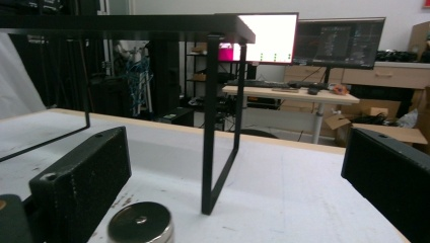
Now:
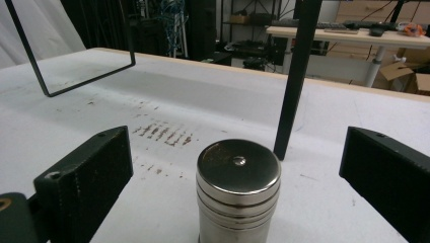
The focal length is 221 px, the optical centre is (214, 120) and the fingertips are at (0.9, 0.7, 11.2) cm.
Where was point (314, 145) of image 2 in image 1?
[240, 198]
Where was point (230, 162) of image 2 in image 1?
[134, 221]
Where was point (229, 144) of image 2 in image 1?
[138, 206]
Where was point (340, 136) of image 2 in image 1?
[263, 188]
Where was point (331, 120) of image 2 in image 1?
[258, 175]
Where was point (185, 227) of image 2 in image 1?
out of view
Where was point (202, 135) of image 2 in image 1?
[142, 195]
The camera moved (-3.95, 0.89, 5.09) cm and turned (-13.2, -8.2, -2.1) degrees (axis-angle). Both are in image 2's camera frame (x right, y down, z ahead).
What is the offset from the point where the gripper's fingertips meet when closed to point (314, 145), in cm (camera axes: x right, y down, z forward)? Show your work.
Match in image 1: (240, 198)
Lens distortion: small
With the camera's turn undone = (240, 198) rotated by (13.2, 8.2, 2.1) degrees = (269, 147)
Parallax in x = 269 - 314 = -45 px
Pixels from centre = 269 - 214 = 55 px
Depth = (focal length * move right - pixels from centre * move ahead) / parallax = (221 * (-3.95) - 55 * 5.09) / (-45) = (-872.95 - 279.95) / (-45) = -1152.9 / (-45) = 25.6 cm
Right of the camera = (x - centre x) * depth / focal length = (314 - 214) * 25.6 / 221 = 11.6 cm
Down from the camera = (y - centre y) * depth / focal length = (145 - 120) * 25.6 / 221 = 2.9 cm
Offset = (right, down, depth) - fingertips = (11.6, 2.9, 25.6) - (0.9, 0.7, 11.2) = (10.7, 2.2, 14.4) cm
Between the fingers? no
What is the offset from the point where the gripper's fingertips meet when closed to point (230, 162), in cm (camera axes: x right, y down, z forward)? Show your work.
Match in image 1: (134, 221)
Lens distortion: small
With the camera's turn undone = (134, 221) rotated by (13.2, 8.2, 2.1) degrees = (170, 160)
Parallax in x = 170 - 230 = -60 px
Pixels from centre = 170 - 214 = -44 px
Depth = (focal length * move right - pixels from centre * move ahead) / parallax = (221 * (-3.95) - (-44) * 5.09) / (-60) = (-872.95 - (-223.96)) / (-60) = -648.99 / (-60) = 10.8 cm
Right of the camera = (x - centre x) * depth / focal length = (230 - 214) * 10.8 / 221 = 0.8 cm
Down from the camera = (y - centre y) * depth / focal length = (162 - 120) * 10.8 / 221 = 2.1 cm
Offset = (right, down, depth) - fingertips = (0.8, 2.1, 10.8) - (0.9, 0.7, 11.2) = (-0.1, 1.4, -0.4) cm
Between the fingers? maybe
